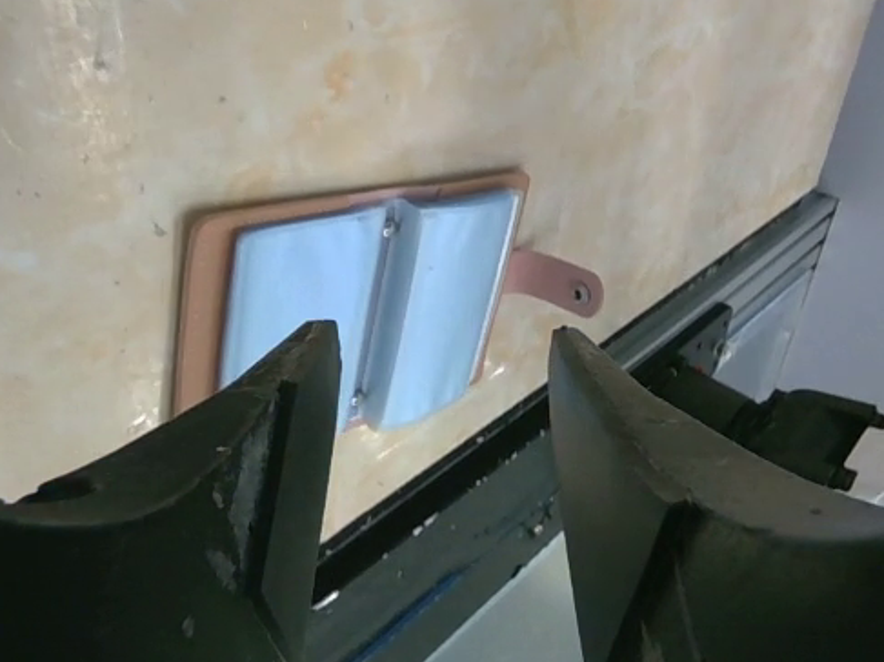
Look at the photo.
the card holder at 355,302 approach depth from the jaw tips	8.4 cm
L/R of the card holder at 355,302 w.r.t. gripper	left
